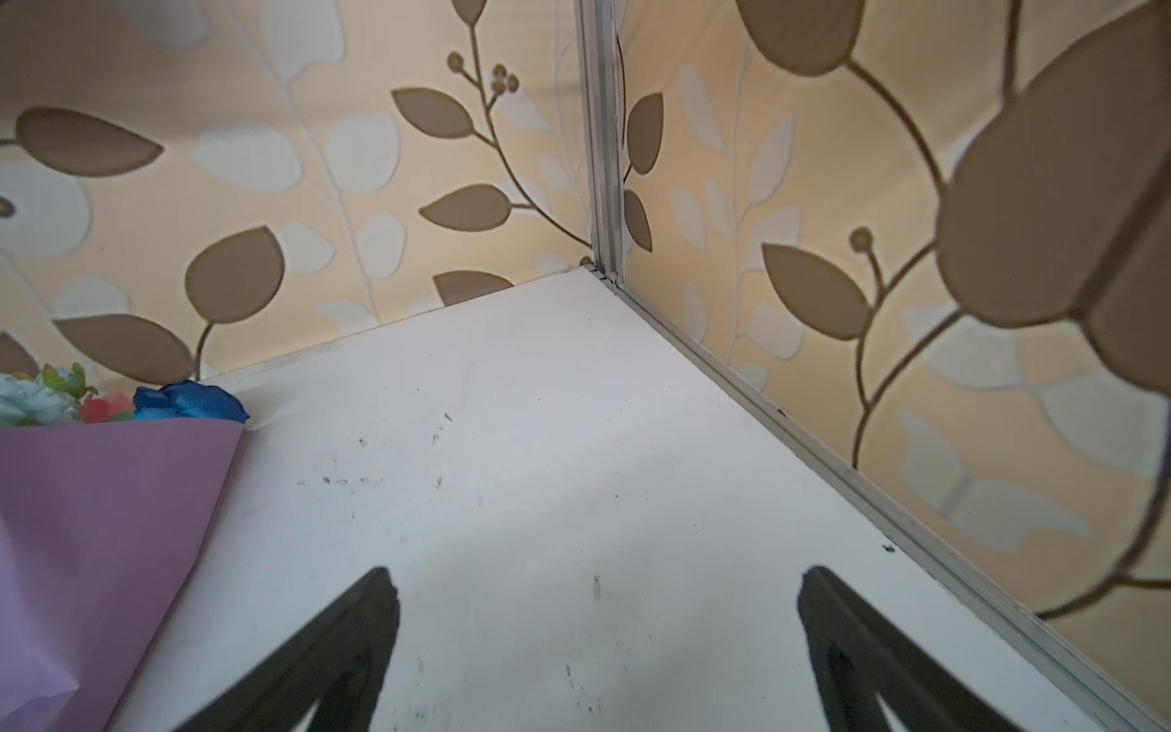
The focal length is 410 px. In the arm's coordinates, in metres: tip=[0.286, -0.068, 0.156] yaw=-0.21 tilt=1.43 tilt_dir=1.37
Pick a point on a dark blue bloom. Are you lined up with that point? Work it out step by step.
Dark blue bloom: pixel (189, 403)
Where the gripper would land if it went straight down: below the picture
Gap right in the picture: about -0.325 m
Gap up in the picture: about 0.201 m
Picture right, in the arm's axes = (cos(yaw), sin(yaw)) = (cos(-0.21), sin(-0.21)) = (0.978, -0.208)
Picture up, in the arm's axes = (-sin(yaw), cos(yaw)) = (0.208, 0.978)
Move = gap right * picture right + gap up * picture up = -0.325 * (0.978, -0.208) + 0.201 * (0.208, 0.978) = (-0.276, 0.264) m
Goal = tip + move = (0.286, -0.068) + (-0.276, 0.264) = (0.010, 0.196) m
Length of the move = sqrt((-0.276)^2 + 0.264^2) = 0.382 m
Lined up (within 0.02 m)? 0.382 >= 0.02, so no
